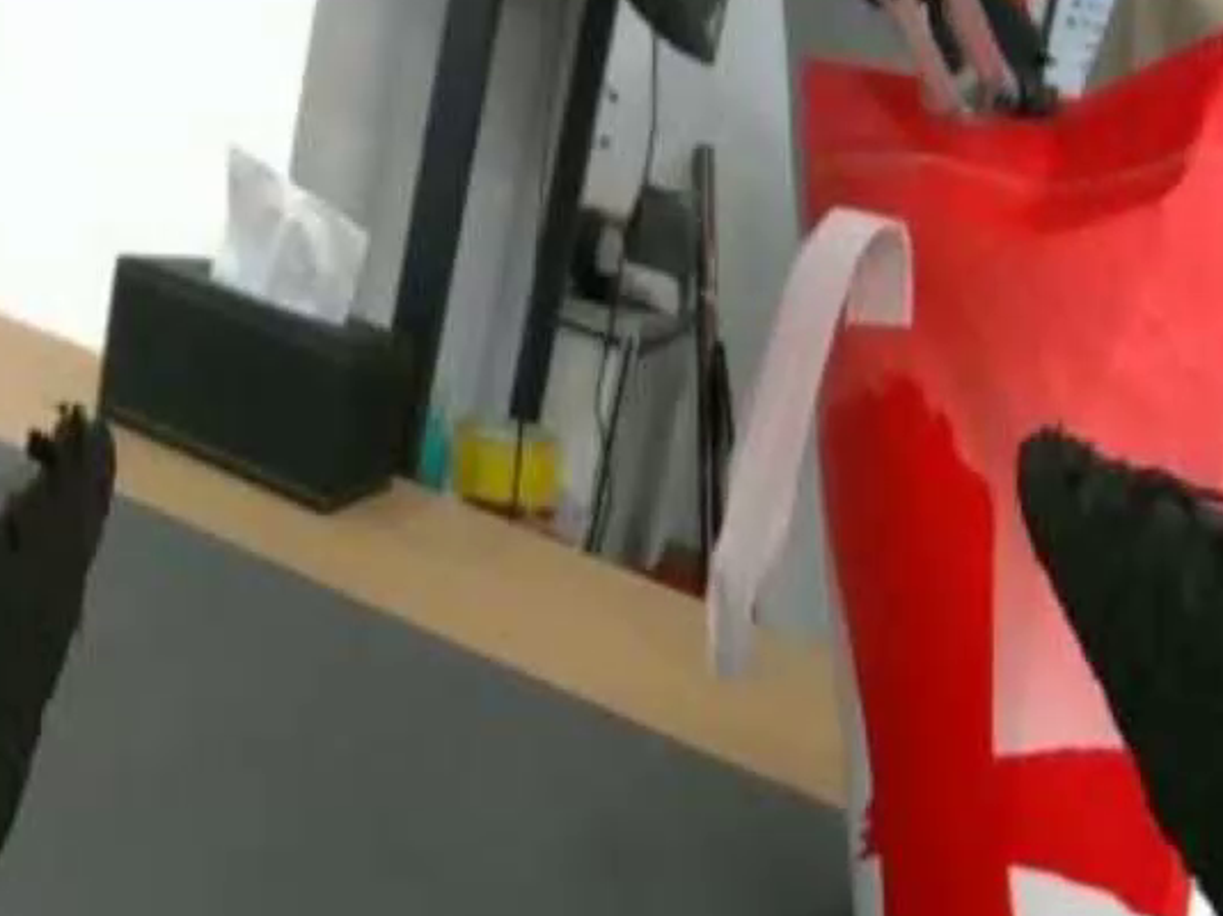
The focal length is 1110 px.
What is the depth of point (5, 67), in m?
1.023
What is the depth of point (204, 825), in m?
0.438
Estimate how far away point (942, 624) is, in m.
0.297
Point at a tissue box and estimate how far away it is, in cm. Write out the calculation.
Pixel: (294, 399)
Edges: (107, 327), (409, 441)
Apparent size = √((409 - 107)² + (441 - 327)²) = 323 px
Real size ≈ 26.2 cm
Distance from the camera = focal length · real size / apparent size = 1110 · 26.2 / 323 = 90.0 cm
